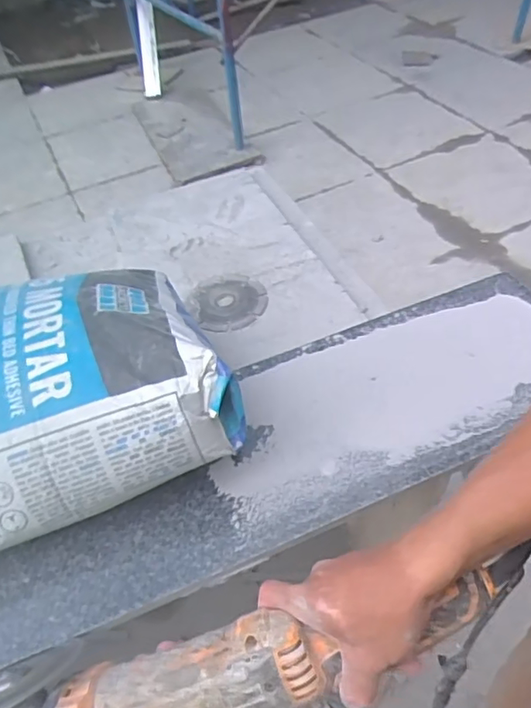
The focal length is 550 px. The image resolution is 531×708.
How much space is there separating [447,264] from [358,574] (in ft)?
5.35

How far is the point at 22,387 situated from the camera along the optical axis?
44.1 centimetres

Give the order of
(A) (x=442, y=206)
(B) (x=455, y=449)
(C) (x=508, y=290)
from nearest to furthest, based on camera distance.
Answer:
(B) (x=455, y=449)
(C) (x=508, y=290)
(A) (x=442, y=206)

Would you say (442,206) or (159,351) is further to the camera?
(442,206)

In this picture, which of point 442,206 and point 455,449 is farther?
point 442,206

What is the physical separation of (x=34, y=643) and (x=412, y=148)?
2.29 metres

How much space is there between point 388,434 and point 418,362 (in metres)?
0.10

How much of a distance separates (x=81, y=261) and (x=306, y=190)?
4.770ft

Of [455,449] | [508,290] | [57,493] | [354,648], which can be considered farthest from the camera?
[508,290]

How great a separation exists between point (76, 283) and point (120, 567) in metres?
0.27

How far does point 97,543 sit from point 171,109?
247.7cm

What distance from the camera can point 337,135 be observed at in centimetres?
240.0

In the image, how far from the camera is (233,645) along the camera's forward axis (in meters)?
0.37

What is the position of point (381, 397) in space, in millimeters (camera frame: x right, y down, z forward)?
(121, 46, 573)

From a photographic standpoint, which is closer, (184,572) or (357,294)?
(184,572)

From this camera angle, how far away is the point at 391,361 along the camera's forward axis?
60.4cm

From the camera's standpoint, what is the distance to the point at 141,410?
43.7 centimetres

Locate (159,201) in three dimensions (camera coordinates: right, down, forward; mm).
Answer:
(-168, -242, 867)

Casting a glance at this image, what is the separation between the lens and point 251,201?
0.87 m

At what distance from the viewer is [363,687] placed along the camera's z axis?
0.34 metres

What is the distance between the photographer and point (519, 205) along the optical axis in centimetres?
199.4

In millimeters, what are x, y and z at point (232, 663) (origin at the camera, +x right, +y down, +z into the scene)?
(-22, 204, 361)

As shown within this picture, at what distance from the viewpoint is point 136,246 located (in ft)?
2.58
